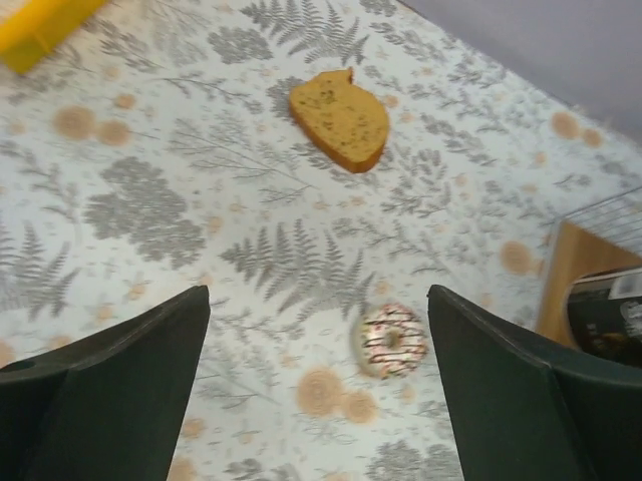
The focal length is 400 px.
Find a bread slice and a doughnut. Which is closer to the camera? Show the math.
Bread slice: pixel (342, 117), depth: about 42.3 cm
Doughnut: pixel (388, 336), depth: about 37.1 cm
Compare the depths: 37.1 < 42.3
Closer to the camera: doughnut
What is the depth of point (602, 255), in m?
0.448
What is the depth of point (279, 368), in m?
0.373
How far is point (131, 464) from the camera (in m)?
0.090
